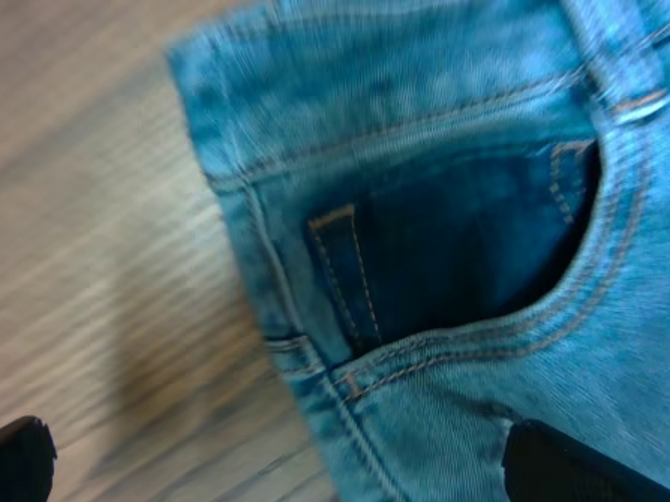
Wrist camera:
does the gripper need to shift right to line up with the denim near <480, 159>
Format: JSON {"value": true}
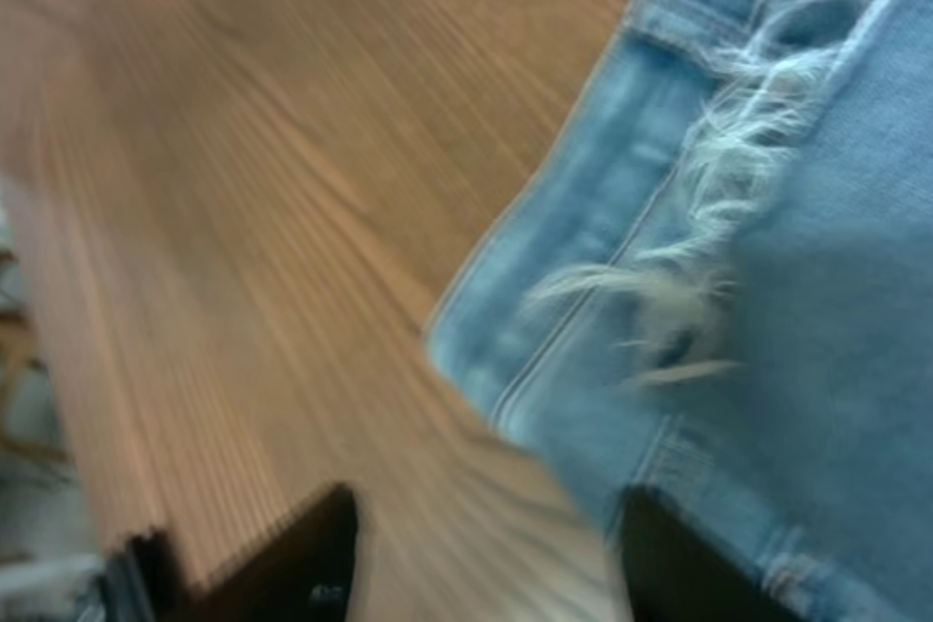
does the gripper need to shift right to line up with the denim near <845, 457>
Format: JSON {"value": true}
